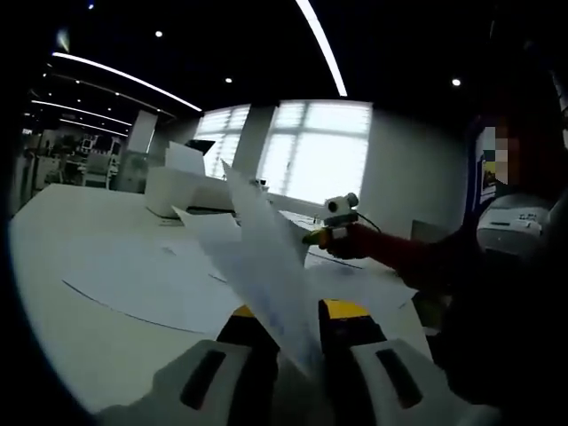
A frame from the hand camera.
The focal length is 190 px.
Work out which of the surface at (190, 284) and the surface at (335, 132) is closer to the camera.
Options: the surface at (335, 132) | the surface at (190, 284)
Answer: the surface at (190, 284)
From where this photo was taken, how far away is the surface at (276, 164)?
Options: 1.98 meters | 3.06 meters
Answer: 3.06 meters
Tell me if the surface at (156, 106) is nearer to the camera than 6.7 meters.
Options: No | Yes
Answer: Yes
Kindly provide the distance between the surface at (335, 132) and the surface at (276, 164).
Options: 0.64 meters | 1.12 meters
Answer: 1.12 meters
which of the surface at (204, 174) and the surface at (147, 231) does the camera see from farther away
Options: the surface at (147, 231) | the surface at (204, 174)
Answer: the surface at (204, 174)
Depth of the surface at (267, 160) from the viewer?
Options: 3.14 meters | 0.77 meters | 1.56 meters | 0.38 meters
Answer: 3.14 meters
